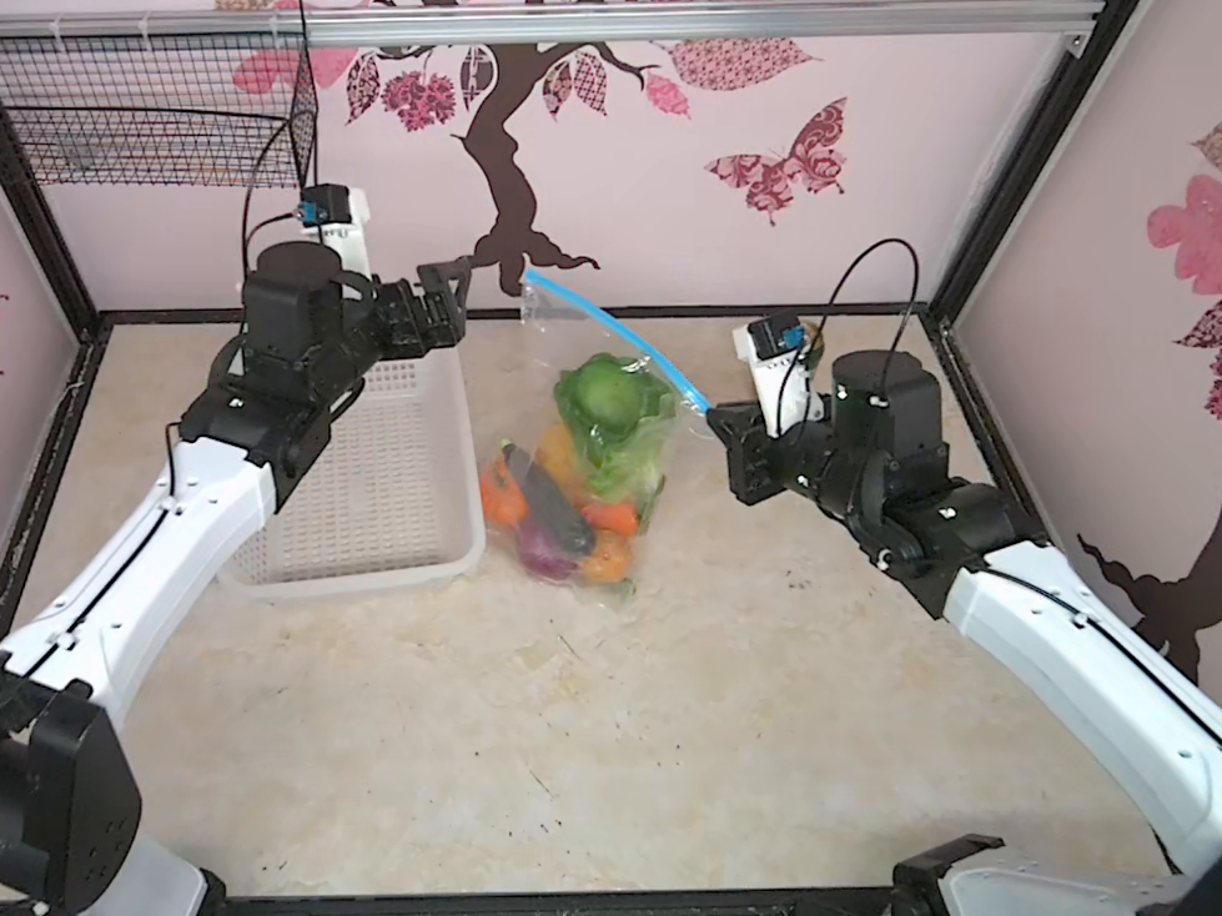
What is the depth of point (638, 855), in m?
0.814
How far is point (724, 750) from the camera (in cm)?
87.5
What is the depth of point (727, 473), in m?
0.729
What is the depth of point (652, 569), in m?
0.996
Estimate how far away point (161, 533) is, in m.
0.512
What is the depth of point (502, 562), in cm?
98.1
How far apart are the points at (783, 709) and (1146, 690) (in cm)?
46.0
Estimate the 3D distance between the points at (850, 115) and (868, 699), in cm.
66.1
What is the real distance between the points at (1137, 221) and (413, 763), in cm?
89.4
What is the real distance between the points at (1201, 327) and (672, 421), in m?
0.501
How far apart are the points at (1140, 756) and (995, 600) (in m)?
0.099
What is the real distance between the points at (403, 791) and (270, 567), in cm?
27.6
